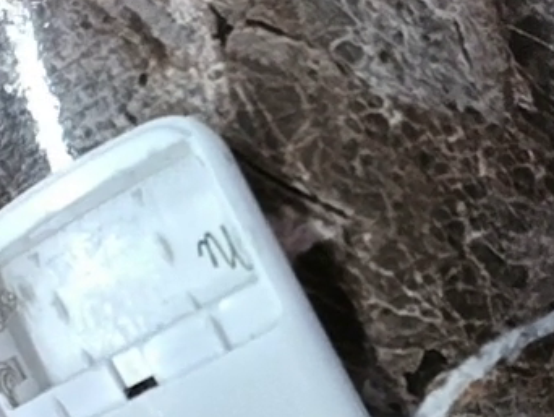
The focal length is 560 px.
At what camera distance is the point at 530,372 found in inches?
3.46

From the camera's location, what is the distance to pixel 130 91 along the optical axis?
0.09 metres

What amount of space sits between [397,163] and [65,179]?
0.170 ft

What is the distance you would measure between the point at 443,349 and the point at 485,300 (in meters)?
0.01

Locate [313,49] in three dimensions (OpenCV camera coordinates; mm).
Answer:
(6, -27, 90)

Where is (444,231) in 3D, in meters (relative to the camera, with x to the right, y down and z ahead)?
(0.028, 0.003, 0.089)

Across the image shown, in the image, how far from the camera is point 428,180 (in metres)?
0.09

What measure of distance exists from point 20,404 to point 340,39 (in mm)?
77

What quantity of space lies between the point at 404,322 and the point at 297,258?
0.068 feet

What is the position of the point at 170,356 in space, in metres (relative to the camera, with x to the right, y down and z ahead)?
(-0.014, 0.020, 0.072)

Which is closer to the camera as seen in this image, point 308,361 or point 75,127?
point 308,361

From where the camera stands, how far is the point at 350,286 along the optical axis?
0.09 metres

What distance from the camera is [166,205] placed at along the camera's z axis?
0.240 feet

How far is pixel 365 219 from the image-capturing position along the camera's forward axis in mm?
90

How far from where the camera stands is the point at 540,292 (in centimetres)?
8.8

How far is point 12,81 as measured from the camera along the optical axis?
0.09m

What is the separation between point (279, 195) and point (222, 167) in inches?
0.74

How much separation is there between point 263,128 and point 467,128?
0.03 m

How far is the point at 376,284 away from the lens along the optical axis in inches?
3.52

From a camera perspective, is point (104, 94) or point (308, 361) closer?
point (308, 361)
